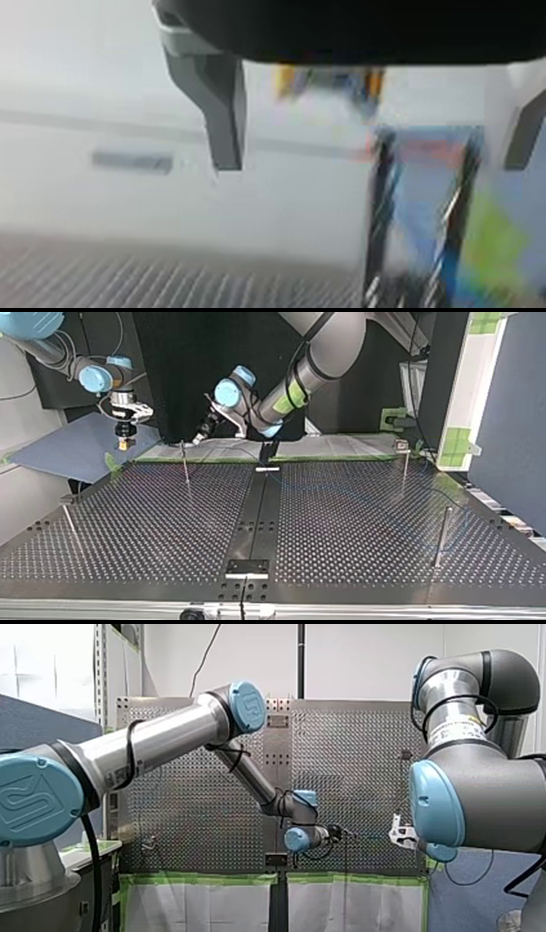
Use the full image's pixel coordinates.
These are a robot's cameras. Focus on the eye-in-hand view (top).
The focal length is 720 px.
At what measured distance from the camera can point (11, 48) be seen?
1.313 meters

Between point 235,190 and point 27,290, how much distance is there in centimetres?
58.3

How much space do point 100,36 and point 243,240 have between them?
1.554 ft

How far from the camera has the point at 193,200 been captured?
110.1 cm

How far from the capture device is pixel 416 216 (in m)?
0.857

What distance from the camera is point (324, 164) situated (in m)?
1.093

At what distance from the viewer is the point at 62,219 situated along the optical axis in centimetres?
111.5

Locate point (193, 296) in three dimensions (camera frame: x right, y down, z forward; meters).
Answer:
(-0.059, 0.107, 0.545)

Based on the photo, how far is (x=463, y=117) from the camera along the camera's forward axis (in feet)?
3.928

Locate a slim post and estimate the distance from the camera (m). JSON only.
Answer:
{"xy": [378, 228], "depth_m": 0.229}

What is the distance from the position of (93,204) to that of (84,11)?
15.26 inches

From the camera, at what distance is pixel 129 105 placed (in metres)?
1.239

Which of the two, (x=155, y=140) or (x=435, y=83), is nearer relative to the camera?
(x=155, y=140)

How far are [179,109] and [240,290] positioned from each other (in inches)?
27.54

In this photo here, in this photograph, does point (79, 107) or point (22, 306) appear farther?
point (79, 107)

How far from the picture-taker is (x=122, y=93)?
131.8 centimetres

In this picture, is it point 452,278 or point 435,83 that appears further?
point 435,83

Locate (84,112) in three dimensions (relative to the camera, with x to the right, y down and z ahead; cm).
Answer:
(-29.2, -6.5, 113.6)
